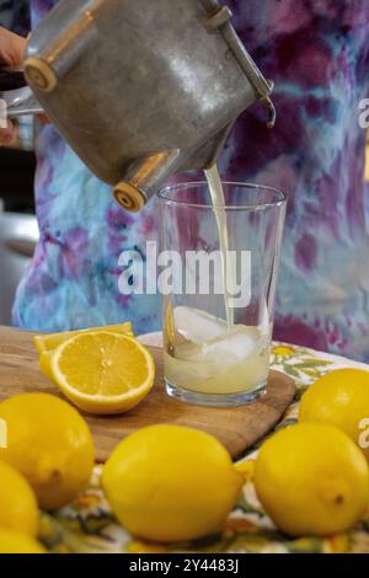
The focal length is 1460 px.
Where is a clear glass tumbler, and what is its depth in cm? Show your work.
Location: (218, 290)
Edges: (213, 406), (225, 182)
Span in pixels = sqrt((225 - 213)**2 + (406 - 182)**2) = 224 px
Actual span ~ 14.9 cm
Distance = focal length * actual span / span in pixels = 1460 * 14.9 / 224 = 97.1 cm
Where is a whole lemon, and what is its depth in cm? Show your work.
Location: (171, 483)
Edges: (102, 477), (239, 490)
Span in pixels = sqrt((239 - 102)**2 + (490 - 477)**2) = 138 px
Actual span ~ 7.2 cm
Distance = focal length * actual span / span in pixels = 1460 * 7.2 / 138 = 76.2 cm
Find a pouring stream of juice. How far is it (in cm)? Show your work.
Location: (222, 237)
Edges: (214, 164), (231, 326)
Span in pixels = sqrt((231 - 214)**2 + (326 - 164)**2) = 163 px
Actual span ~ 10.8 cm
Distance = focal length * actual span / span in pixels = 1460 * 10.8 / 163 = 96.7 cm
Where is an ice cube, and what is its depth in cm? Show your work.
Location: (226, 347)
Edges: (181, 357), (263, 338)
Span in pixels = sqrt((263 - 181)**2 + (357 - 338)**2) = 84 px
Actual span ~ 5.6 cm
Distance = focal length * actual span / span in pixels = 1460 * 5.6 / 84 = 97.3 cm
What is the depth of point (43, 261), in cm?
119.8
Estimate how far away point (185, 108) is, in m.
0.843
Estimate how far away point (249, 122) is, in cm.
109.8
